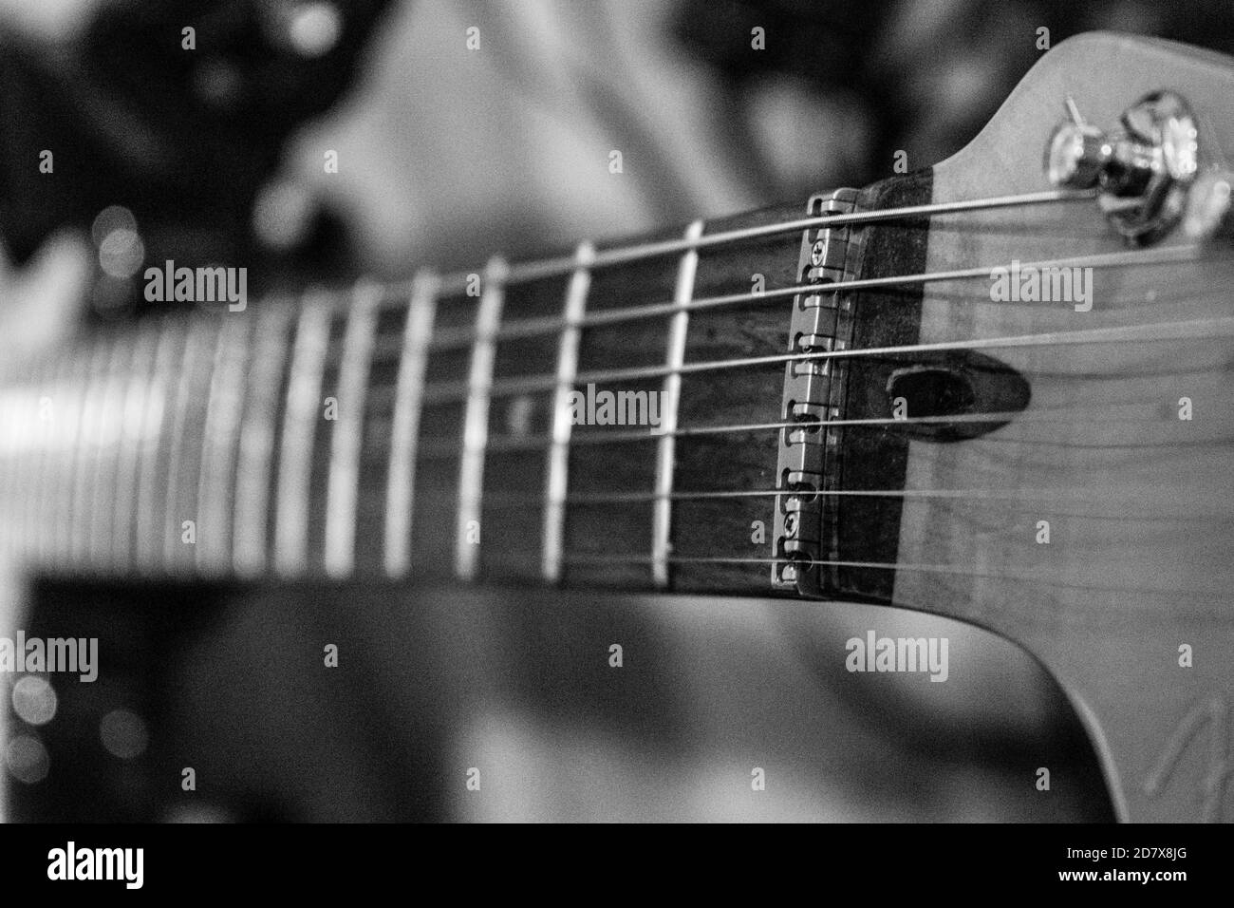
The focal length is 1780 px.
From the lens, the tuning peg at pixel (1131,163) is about 8 inches away.
